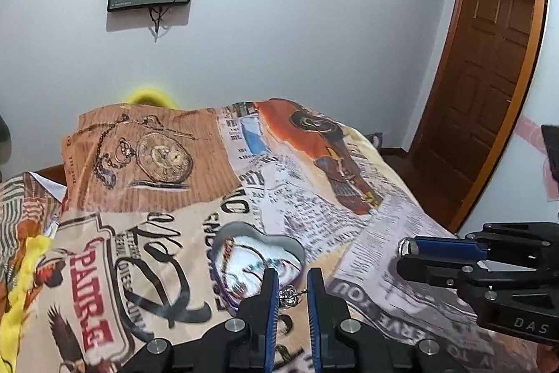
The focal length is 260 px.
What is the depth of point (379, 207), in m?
0.423
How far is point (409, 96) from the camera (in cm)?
182.6
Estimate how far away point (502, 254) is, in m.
0.135
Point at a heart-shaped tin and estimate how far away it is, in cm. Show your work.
Position in the image: (241, 252)
Edges: (214, 277), (293, 238)
Span in pixels = √((293 - 214)² + (277 - 238)²) = 88 px
Actual span ≈ 9.4 cm
Depth = focal length · actual span / span in pixels = 260 · 9.4 / 88 = 27.8 cm
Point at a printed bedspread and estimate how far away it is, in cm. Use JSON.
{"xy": [130, 269], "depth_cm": 22.9}
